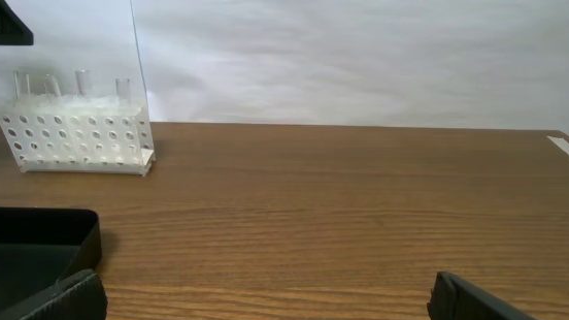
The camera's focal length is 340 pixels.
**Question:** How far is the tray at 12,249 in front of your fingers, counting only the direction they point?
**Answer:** About 16.1 centimeters, forward only.

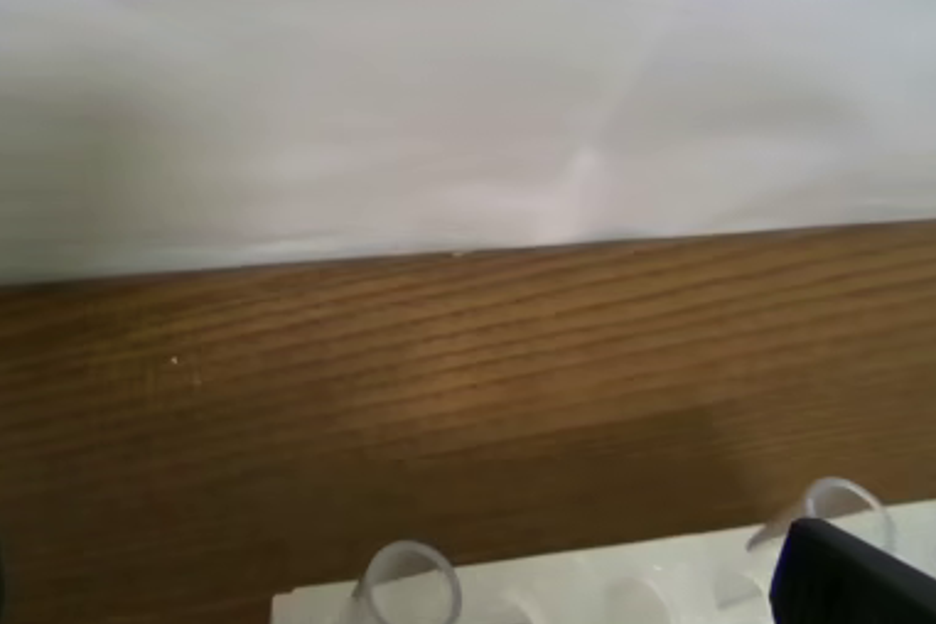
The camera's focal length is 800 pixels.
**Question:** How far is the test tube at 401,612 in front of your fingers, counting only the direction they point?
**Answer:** About 4.4 centimeters, forward only.

